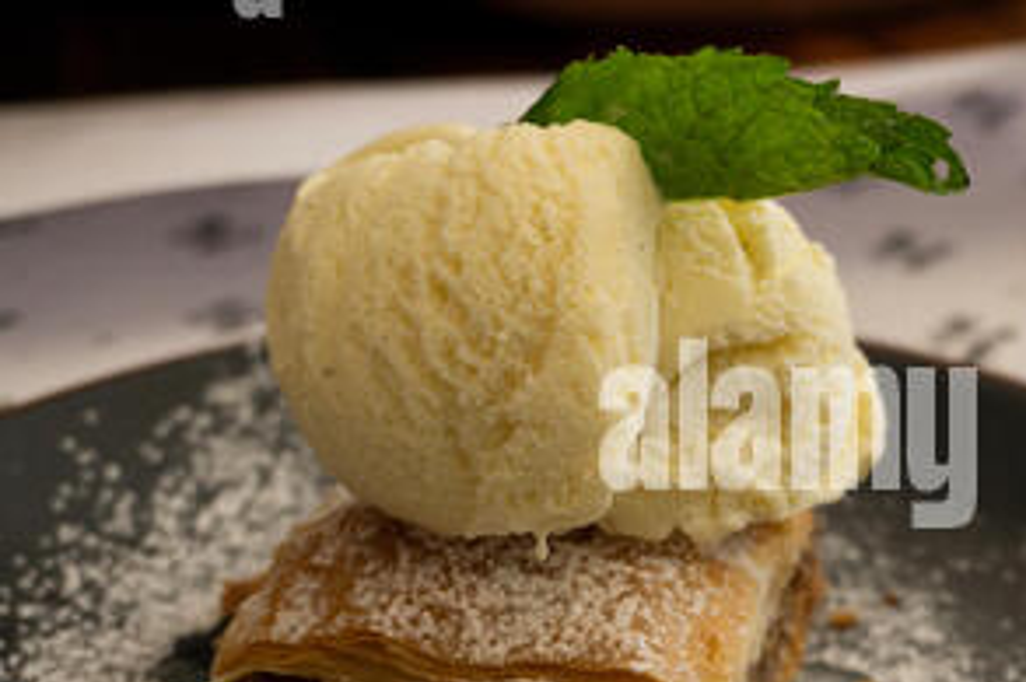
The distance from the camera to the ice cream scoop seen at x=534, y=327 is 324 millimeters.
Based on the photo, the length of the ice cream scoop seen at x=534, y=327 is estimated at 77 millimeters.
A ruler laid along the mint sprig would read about 55 millimeters.
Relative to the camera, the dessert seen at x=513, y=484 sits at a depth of 328 millimeters.
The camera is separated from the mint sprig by 332 millimeters.
